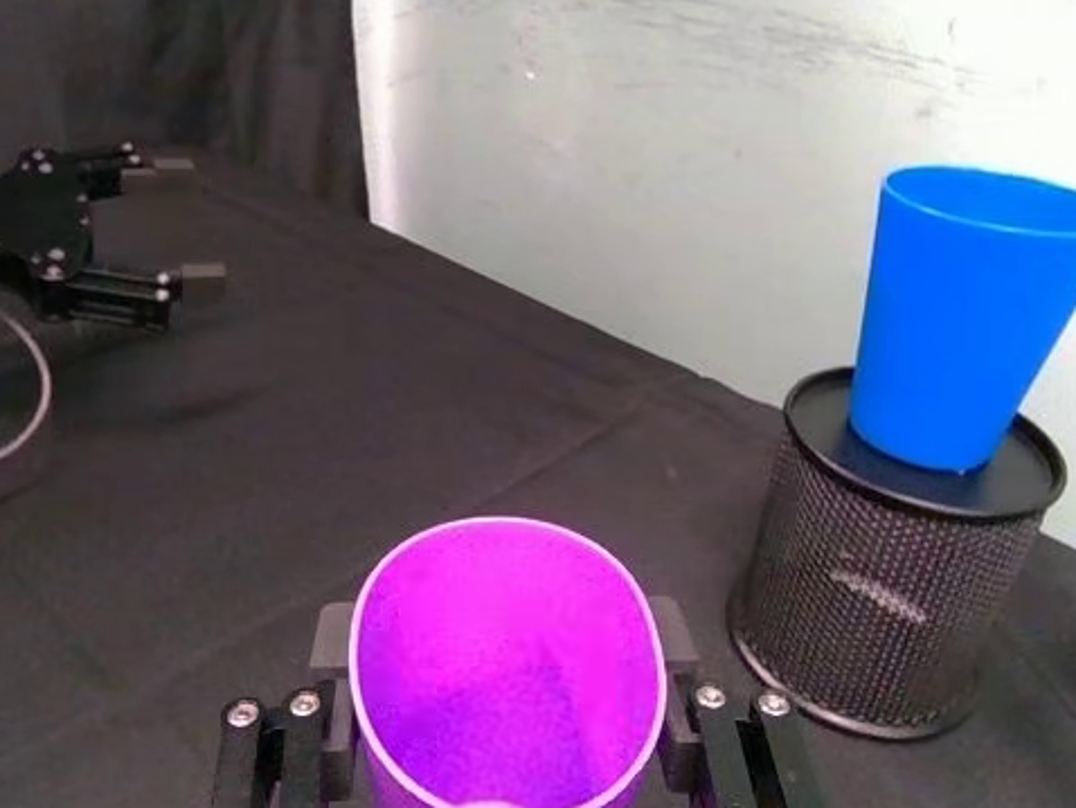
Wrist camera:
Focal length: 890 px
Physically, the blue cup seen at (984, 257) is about 3.7 inches in length.
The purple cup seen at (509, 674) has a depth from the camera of 6.8 inches.
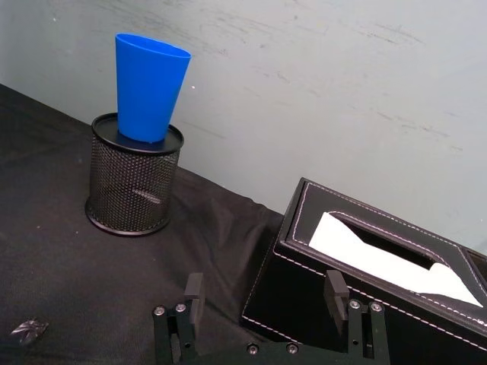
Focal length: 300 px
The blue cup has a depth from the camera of 9.1 inches.
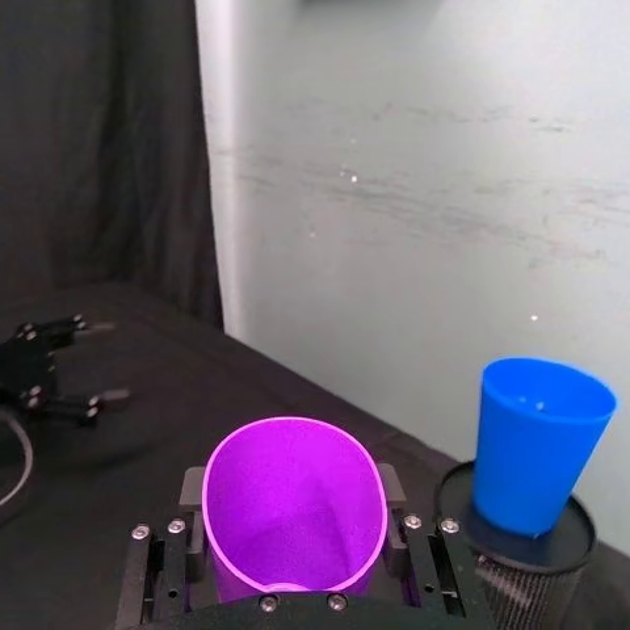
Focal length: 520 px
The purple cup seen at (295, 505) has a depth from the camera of 6.8 inches.
